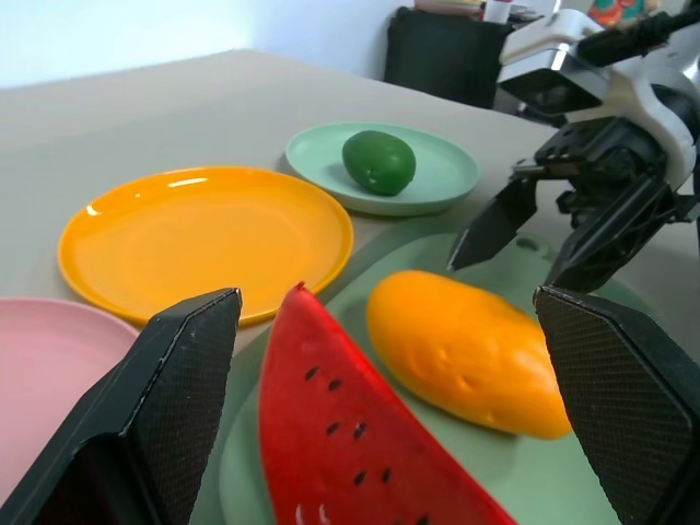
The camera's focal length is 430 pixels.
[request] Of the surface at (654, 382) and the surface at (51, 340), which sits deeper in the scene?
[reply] The surface at (51, 340).
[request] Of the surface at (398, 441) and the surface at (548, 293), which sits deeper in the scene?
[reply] The surface at (398, 441).
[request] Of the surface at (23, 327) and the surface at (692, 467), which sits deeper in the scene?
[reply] The surface at (23, 327).
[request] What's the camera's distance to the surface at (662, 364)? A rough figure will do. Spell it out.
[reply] Six centimetres.
